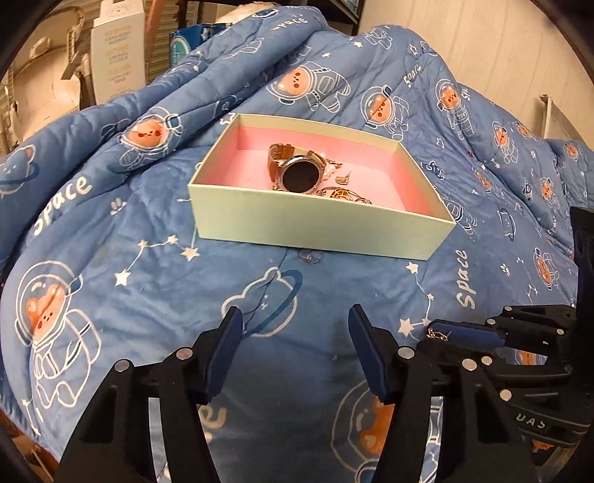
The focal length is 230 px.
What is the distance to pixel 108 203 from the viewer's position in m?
0.151

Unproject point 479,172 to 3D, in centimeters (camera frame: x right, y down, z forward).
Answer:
(40.8, -17.3, 36.4)

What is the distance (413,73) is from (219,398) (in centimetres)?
50.1

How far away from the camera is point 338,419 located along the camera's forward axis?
0.095 metres

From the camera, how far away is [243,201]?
0.136m

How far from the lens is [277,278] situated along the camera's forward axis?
15.2 cm

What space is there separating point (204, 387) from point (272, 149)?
0.212 meters

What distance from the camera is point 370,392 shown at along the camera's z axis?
0.353 feet

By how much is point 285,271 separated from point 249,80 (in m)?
0.254

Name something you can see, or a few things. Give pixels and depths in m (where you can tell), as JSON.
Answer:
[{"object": "pale wall", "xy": [483, 45]}, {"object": "quilt", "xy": [130, 260], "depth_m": 0.129}, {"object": "watch", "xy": [299, 175], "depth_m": 0.195}, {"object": "small silver ring", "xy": [310, 256]}]

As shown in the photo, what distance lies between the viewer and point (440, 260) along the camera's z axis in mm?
187

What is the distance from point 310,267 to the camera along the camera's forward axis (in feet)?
0.530

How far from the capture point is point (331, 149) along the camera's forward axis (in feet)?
0.837

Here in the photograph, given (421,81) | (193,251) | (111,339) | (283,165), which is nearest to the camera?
(111,339)

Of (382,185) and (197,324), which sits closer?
(197,324)

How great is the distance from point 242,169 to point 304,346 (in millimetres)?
186

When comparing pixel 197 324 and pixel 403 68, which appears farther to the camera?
pixel 403 68

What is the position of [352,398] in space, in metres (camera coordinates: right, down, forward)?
(0.031, 0.082, 0.105)
